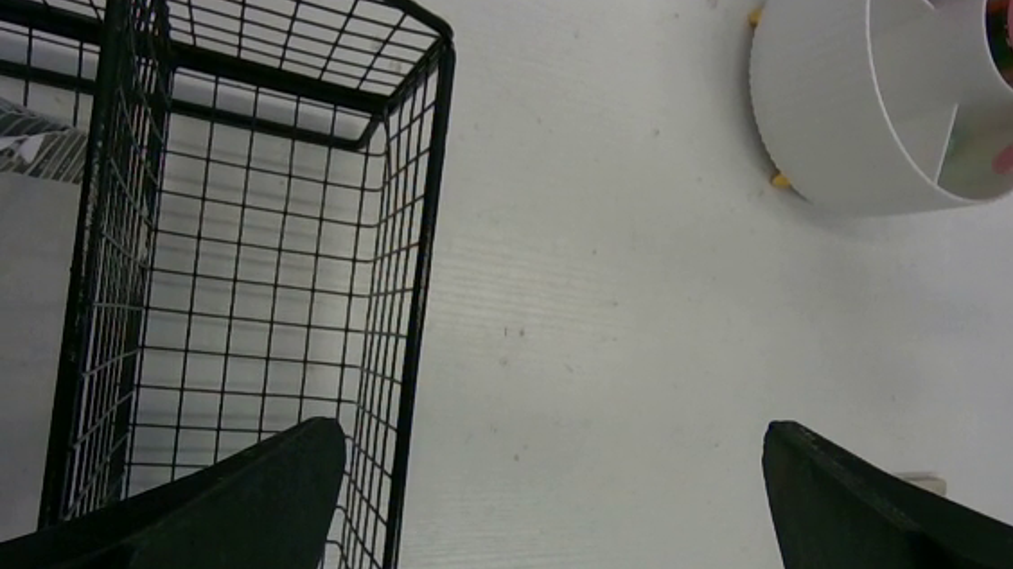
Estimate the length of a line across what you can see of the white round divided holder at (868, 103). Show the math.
Real span ≈ 10.9 cm
Edges: (751, 64), (994, 64)
Apparent span = 994 − 751 = 243 px
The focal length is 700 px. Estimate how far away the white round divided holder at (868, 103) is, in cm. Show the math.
Depth = focal length × real span ÷ apparent span = 700 × 10.9 ÷ 243 = 31.4 cm
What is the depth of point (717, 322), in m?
0.381
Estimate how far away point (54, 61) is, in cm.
23.8
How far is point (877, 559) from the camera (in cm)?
9.3
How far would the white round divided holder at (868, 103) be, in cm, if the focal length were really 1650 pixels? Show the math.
Depth = focal length × real span ÷ apparent span = 1650 × 10.9 ÷ 243 = 74.0 cm
